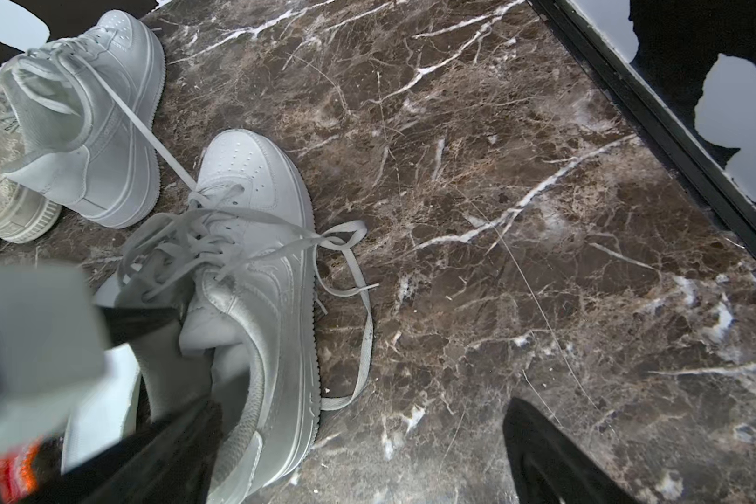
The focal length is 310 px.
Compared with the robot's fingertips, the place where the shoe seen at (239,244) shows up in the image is higher.
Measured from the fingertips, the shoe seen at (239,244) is 16.0 centimeters away.
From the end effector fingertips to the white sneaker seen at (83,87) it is 37.7 centimeters.
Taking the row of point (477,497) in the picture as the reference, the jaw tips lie above it.
